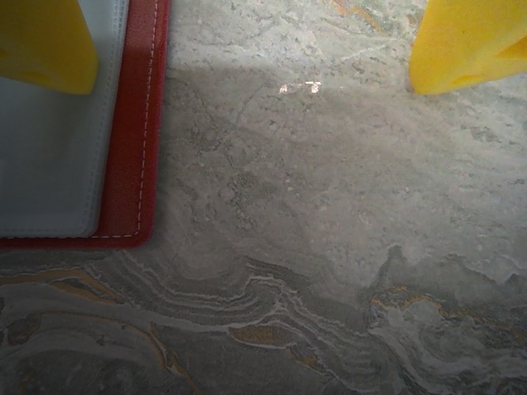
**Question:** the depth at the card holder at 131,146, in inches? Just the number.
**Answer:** 3.7

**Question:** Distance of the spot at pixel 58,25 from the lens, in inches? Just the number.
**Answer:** 3.0

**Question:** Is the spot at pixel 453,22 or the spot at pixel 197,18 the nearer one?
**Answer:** spot at pixel 453,22

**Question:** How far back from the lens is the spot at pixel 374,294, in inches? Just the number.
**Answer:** 3.4

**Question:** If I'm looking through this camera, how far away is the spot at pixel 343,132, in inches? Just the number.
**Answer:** 3.7

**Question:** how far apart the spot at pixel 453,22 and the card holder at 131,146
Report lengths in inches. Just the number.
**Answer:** 3.5

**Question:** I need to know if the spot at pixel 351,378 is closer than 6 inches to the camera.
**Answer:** Yes.

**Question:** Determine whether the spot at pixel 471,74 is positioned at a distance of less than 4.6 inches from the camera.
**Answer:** Yes.

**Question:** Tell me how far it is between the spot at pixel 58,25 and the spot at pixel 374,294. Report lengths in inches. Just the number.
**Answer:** 4.1

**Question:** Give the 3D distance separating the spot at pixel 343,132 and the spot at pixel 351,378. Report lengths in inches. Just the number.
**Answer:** 2.6

